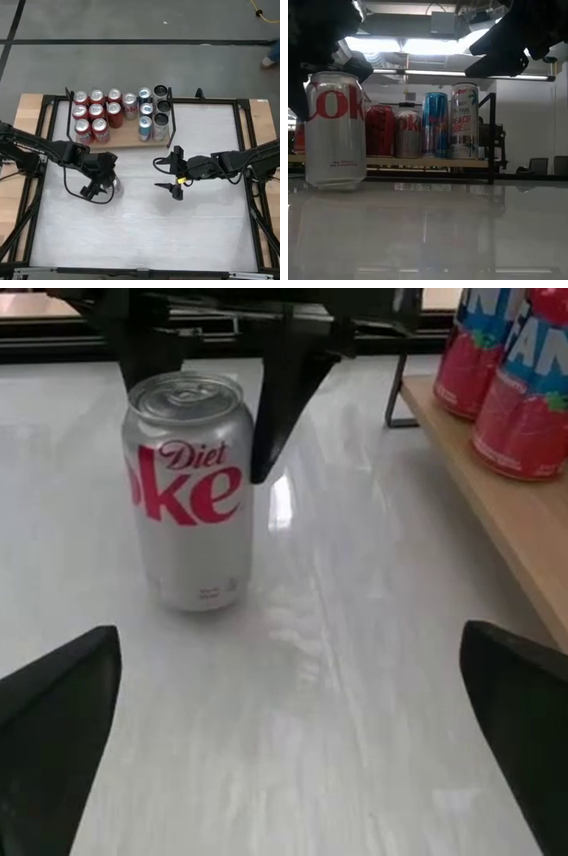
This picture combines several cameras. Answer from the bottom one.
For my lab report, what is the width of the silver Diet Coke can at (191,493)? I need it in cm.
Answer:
Around 6.0 centimetres across.
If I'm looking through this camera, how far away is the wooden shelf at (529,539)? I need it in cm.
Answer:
I'd say 29.5 centimetres.
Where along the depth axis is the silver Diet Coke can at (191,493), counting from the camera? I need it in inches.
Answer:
I'd estimate 9.5 inches.
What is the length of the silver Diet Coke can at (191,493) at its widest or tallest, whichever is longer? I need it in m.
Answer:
close to 0.126 metres
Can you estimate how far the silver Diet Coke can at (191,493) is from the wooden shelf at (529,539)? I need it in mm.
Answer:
roughly 199 millimetres
